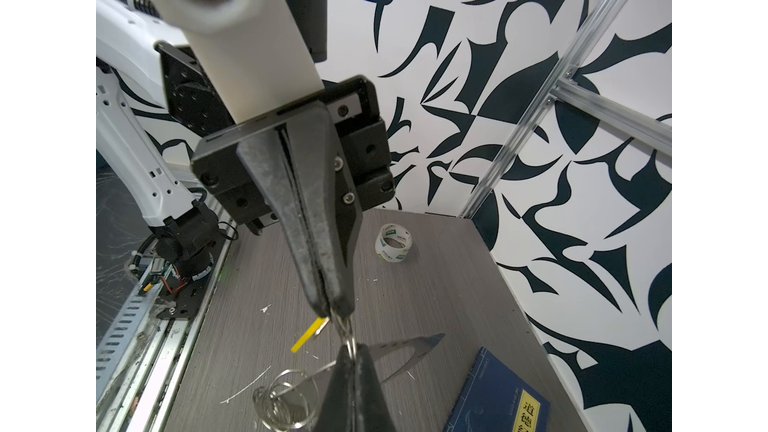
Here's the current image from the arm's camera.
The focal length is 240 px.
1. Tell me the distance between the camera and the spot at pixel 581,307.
22.3 in
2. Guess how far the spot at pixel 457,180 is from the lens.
32.9 in
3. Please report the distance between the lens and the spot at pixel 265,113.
4.7 in
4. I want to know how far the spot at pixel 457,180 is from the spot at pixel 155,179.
30.4 in
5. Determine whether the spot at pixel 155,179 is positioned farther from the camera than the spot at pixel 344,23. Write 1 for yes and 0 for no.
0
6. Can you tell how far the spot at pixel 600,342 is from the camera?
20.8 in
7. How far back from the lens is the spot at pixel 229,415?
12.7 in
